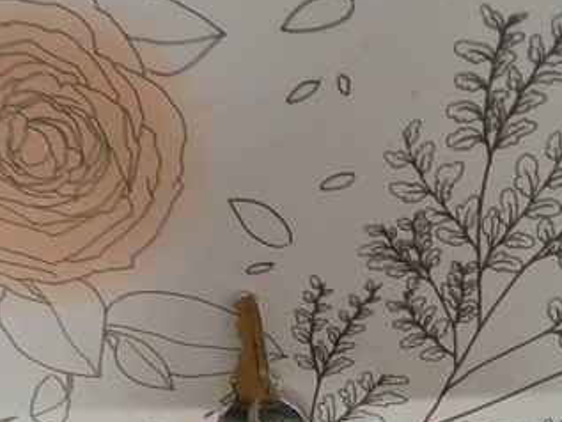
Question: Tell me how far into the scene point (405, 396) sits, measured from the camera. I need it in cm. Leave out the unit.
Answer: 10.5

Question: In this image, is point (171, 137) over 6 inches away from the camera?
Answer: no

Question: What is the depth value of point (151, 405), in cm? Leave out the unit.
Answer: 10.5

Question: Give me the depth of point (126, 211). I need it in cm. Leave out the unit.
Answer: 9.2

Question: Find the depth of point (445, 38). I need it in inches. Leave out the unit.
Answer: 3.3

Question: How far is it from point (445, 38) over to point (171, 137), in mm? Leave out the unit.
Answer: 36

